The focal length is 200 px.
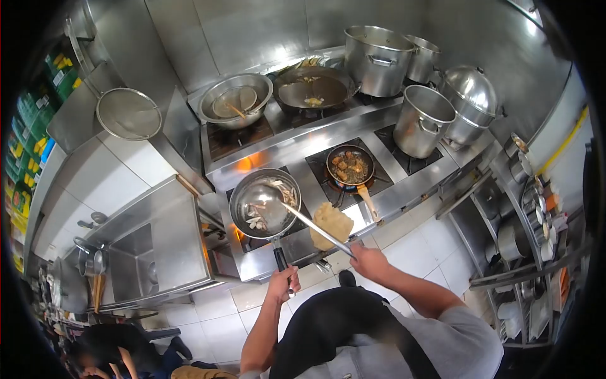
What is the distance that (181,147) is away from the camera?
2.029ft

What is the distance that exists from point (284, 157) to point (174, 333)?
1.834 meters

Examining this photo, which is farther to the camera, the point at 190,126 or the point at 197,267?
the point at 190,126

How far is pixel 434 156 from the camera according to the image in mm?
842

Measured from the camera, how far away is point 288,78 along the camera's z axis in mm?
946

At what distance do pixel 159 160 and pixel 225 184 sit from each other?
13.93 inches

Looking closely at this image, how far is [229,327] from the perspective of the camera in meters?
1.174

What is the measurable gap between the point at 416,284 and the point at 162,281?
0.908 meters

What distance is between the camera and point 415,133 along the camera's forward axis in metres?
0.760

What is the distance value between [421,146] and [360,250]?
2.049 feet

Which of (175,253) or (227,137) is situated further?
(227,137)

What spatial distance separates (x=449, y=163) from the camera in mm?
974

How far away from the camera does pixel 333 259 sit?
1416 millimetres

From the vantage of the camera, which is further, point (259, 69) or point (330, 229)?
point (259, 69)

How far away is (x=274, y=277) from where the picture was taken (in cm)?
52.9

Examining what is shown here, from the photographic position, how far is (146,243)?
1.156m

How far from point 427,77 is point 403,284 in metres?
1.248

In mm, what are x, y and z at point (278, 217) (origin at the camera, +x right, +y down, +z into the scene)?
(-97, 117, 757)

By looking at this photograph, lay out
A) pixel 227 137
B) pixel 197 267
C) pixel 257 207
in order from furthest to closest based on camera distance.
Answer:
1. pixel 227 137
2. pixel 257 207
3. pixel 197 267

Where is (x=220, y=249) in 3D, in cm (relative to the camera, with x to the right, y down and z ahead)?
(-60.8, 45.1, 130.1)

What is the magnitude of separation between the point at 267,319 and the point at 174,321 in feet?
5.176

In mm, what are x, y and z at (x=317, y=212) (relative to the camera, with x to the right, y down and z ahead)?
(60, 97, 768)

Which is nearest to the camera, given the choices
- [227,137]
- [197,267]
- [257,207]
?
[197,267]
